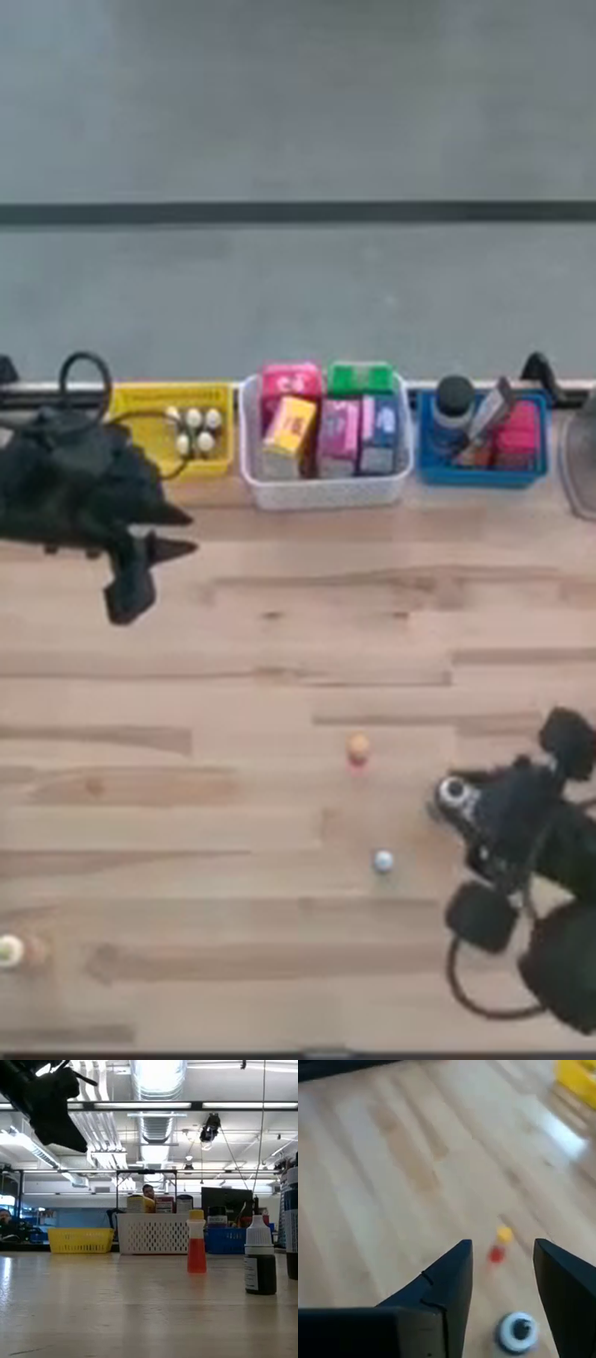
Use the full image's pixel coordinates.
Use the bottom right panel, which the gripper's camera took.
The sideways correction needed to align the end effector with the dark bottle at column 516, row 1329 is 0.8 inches right.
The gripper's vertical error to the dark bottle at column 516, row 1329, expressed in its own frame, is 5.6 inches down.
The remaining forward travel before the fingers are even with the dark bottle at column 516, row 1329 is 4.1 inches.
